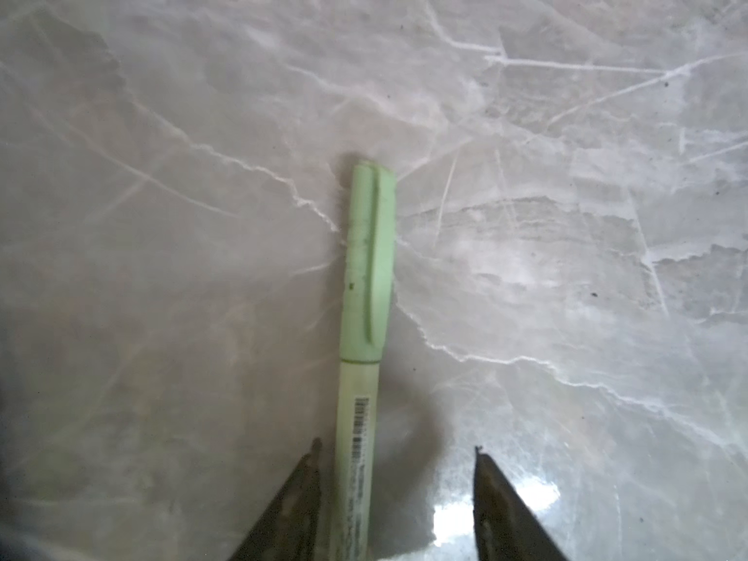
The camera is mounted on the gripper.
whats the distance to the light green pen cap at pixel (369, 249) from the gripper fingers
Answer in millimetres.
66 millimetres
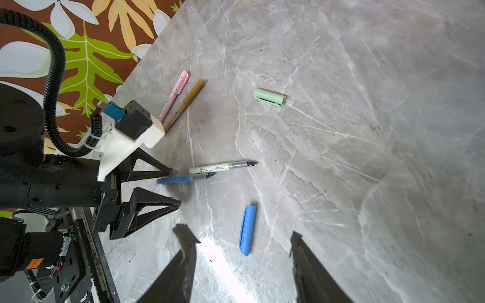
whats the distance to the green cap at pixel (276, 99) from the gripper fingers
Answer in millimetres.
226 millimetres
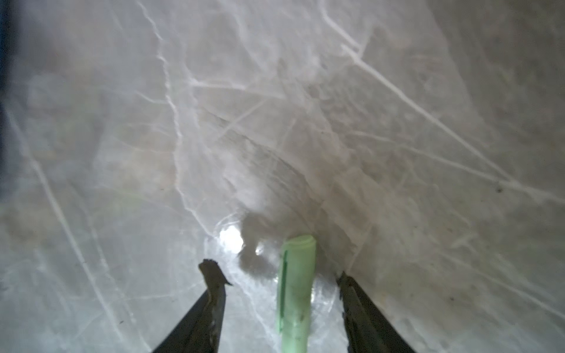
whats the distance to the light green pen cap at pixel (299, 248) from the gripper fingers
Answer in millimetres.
20 millimetres
